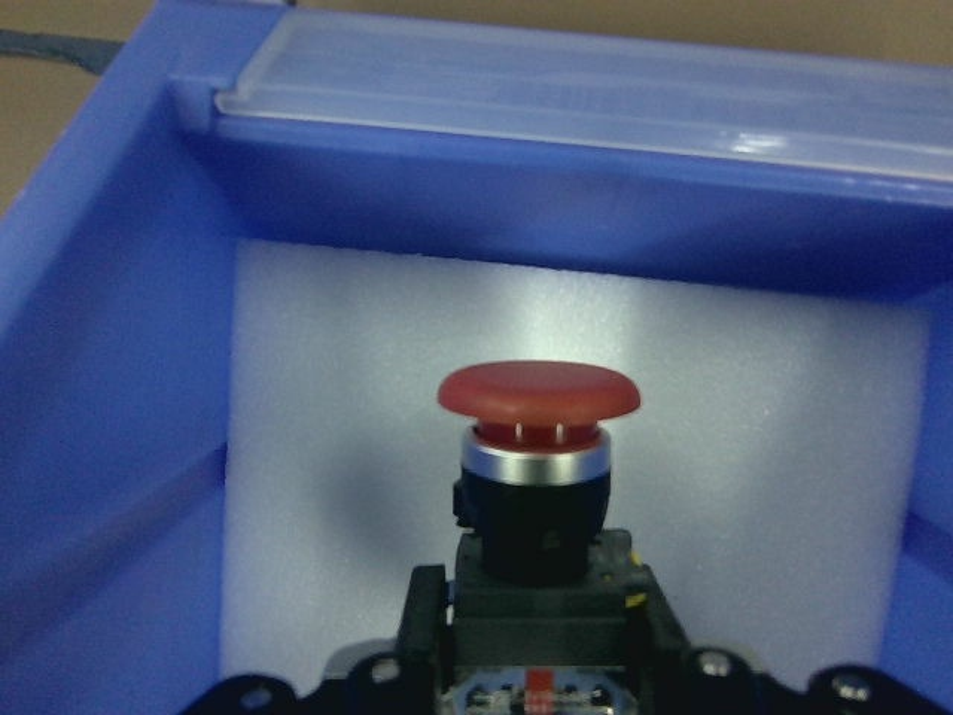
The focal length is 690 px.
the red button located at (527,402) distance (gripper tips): 57 millimetres
